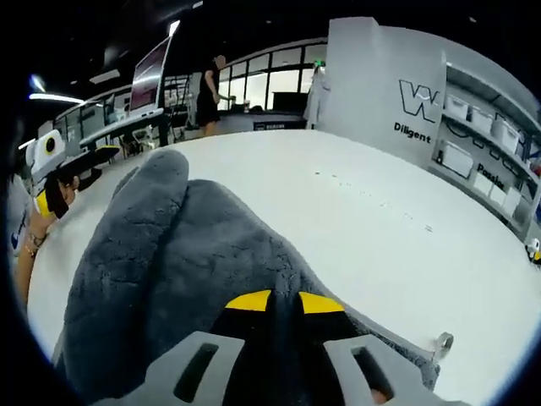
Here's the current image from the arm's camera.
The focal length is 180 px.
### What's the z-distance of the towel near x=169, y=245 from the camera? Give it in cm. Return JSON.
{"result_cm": 13}

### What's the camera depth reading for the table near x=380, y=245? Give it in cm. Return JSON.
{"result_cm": 18}

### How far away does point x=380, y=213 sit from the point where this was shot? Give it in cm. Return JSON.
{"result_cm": 24}

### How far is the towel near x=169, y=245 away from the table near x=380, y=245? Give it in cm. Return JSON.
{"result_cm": 22}

